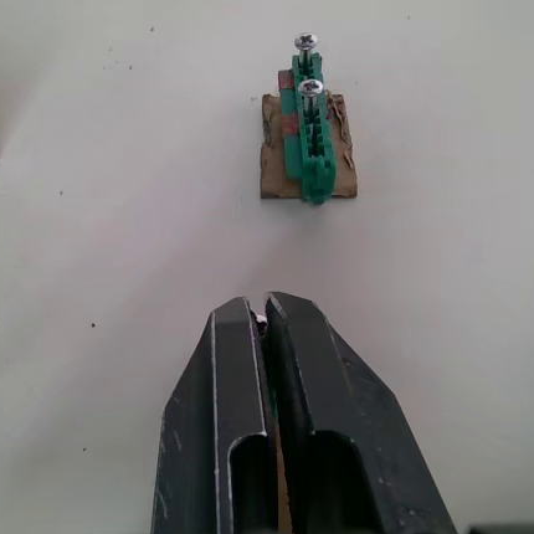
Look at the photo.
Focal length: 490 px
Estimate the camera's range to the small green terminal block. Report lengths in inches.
5.0 inches
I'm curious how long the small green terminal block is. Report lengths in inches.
1.8 inches
